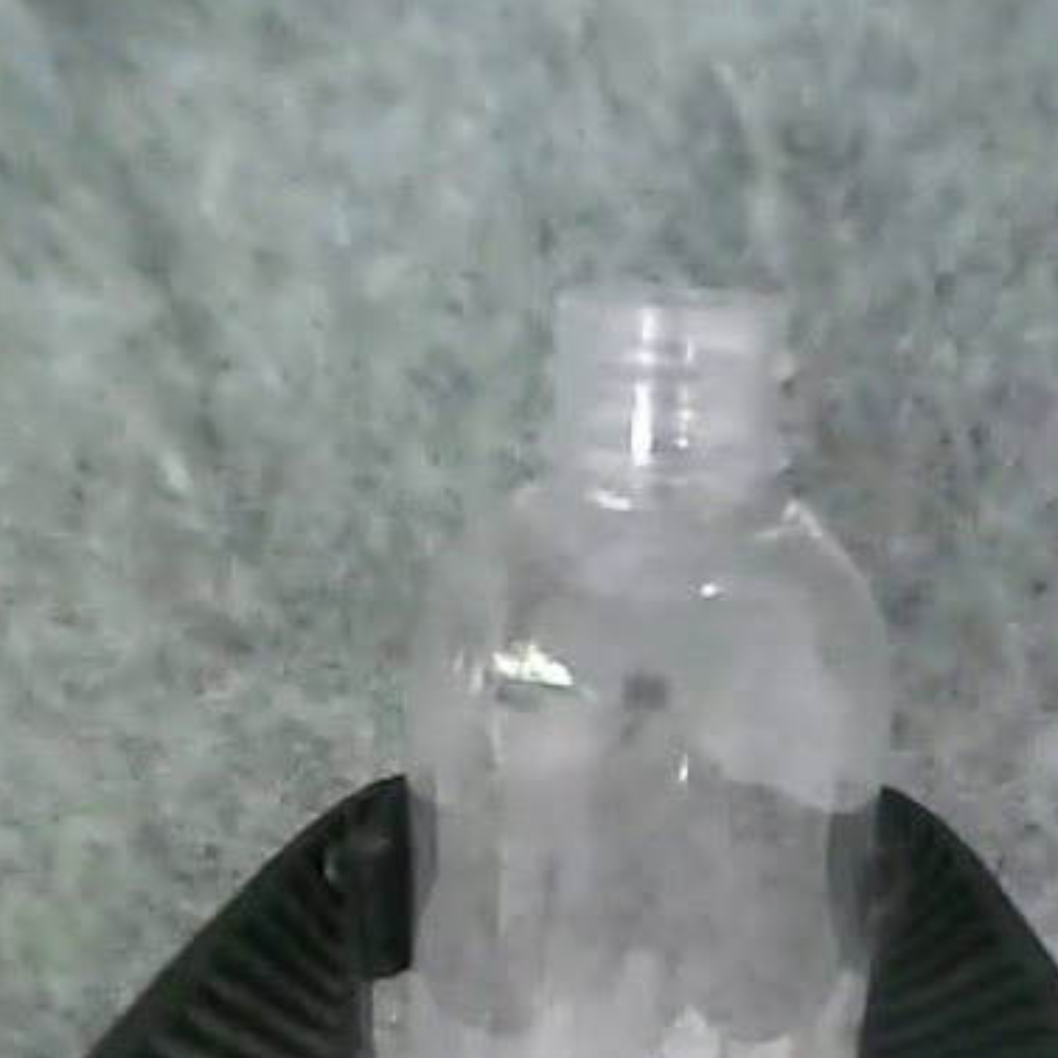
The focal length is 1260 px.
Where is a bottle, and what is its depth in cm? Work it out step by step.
Location: (652, 686)
Opposite edges: (413, 791), (876, 791)
Size in pixels = 876 - 413 = 463 px
Actual size ~ 4.6 cm
Distance = focal length * actual size / size in pixels = 1260 * 4.6 / 463 = 12.5 cm
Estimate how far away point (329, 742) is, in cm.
13.2
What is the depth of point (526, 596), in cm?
11.8
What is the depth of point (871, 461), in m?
0.12
